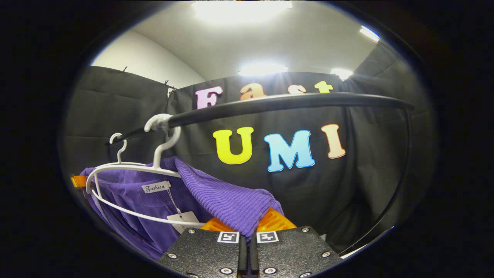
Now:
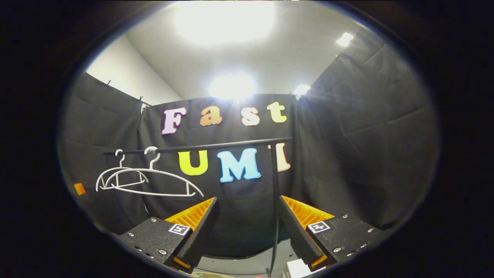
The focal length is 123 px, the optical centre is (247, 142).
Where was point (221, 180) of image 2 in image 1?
[269, 169]
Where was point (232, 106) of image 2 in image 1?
[277, 83]
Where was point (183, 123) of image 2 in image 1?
[219, 103]
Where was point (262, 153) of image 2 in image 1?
[316, 137]
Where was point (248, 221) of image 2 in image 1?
[295, 216]
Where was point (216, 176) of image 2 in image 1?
[263, 165]
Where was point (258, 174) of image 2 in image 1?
[312, 162]
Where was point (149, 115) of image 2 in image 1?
[177, 98]
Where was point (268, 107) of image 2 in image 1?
[315, 86]
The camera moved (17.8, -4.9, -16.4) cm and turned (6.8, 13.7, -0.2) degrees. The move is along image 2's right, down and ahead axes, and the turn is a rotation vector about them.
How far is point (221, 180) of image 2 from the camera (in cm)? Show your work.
Same point in image 1: (269, 169)
Lens distortion: too large to triangulate
Estimated depth ~ 100.4 cm
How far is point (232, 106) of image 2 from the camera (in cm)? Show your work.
Same point in image 1: (277, 83)
Lens distortion: too large to triangulate
Estimated depth ~ 127.6 cm
